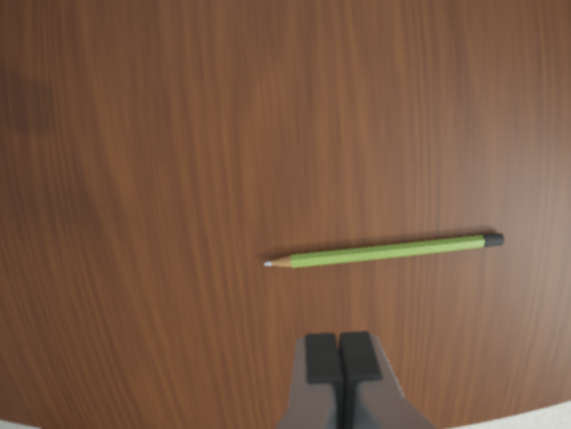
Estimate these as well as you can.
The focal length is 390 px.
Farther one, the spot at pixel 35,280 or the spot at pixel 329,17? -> the spot at pixel 35,280
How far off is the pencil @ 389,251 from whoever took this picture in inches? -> approx. 8 inches
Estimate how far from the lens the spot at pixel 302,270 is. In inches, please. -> approx. 9 inches
